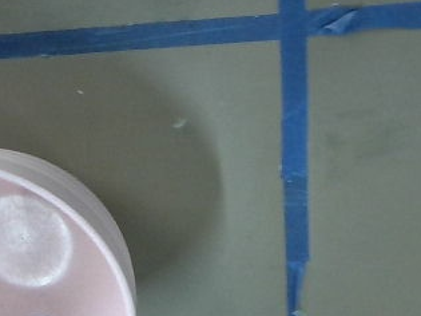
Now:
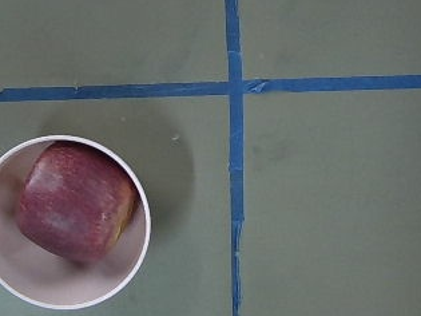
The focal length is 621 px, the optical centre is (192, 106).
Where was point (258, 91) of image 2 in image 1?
[338, 31]
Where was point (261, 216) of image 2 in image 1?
[341, 252]
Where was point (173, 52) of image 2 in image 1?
out of view
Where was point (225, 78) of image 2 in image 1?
[271, 7]
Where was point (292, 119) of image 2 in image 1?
[404, 83]
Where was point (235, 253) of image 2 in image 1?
[294, 312]
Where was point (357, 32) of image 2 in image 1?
out of view
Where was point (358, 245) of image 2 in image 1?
out of view
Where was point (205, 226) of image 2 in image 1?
[241, 270]
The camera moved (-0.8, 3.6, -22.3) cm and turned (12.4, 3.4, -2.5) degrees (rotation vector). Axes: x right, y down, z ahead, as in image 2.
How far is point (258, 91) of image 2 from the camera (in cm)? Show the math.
Match in image 1: (338, 31)
Lens distortion: small
Without the rotation = (338, 31) rotated by (-12.4, -3.4, 2.5) degrees = (299, 172)
Shift in y = 172 - 91 = 81 px
Pixels from centre = 172 - 106 = 66 px
Depth = (focal length * move down - pixels from centre * move ahead) / shift = (621 * 3.6 - 66 * (-22.3)) / 81 = (2235.6 - (-1471.8)) / 81 = 3707.4 / 81 = 45.8 cm
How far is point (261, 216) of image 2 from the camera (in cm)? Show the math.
Match in image 1: (341, 252)
Lens distortion: small
Without the rotation = (341, 252) rotated by (-12.4, -3.4, 2.5) degrees = (303, 407)
Shift in y = 407 - 216 = 191 px
Pixels from centre = 407 - 106 = 301 px
Depth = (focal length * move down - pixels from centre * move ahead) / shift = (621 * 3.6 - 301 * (-22.3)) / 191 = (2235.6 - (-6712.3)) / 191 = 8947.9 / 191 = 46.8 cm
